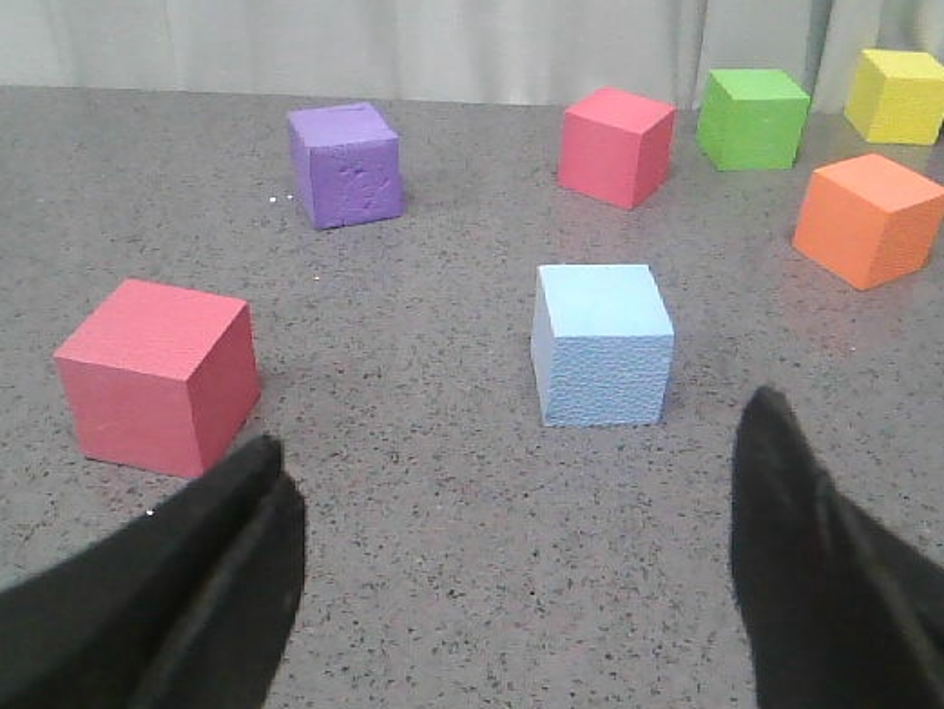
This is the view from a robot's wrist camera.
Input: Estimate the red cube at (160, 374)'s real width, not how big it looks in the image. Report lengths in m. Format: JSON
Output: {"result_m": 0.091}
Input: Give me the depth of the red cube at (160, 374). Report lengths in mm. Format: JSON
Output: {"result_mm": 368}
